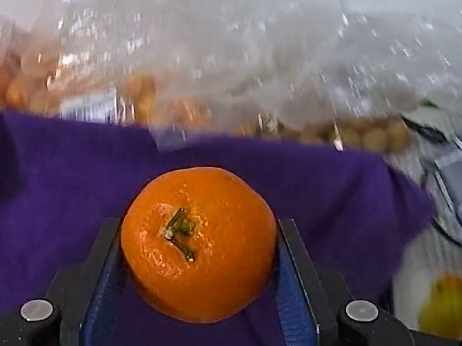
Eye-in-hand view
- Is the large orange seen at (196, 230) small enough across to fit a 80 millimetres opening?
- Yes
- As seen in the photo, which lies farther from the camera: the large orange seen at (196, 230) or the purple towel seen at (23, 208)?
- The purple towel
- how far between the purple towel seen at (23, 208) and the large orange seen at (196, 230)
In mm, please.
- 263 millimetres
